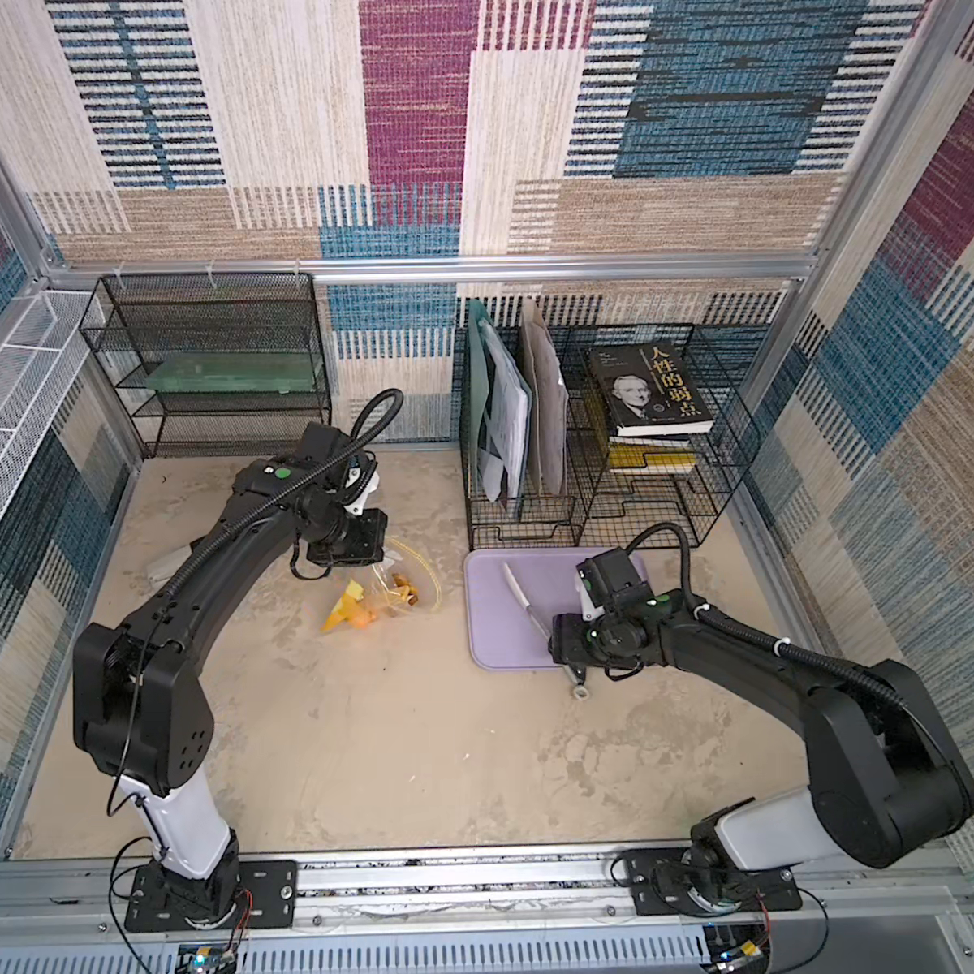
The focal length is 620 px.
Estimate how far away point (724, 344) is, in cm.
110.9
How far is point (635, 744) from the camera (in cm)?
86.6
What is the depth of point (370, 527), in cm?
76.0
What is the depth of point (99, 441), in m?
1.14
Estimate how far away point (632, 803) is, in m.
0.82
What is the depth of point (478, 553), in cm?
106.4
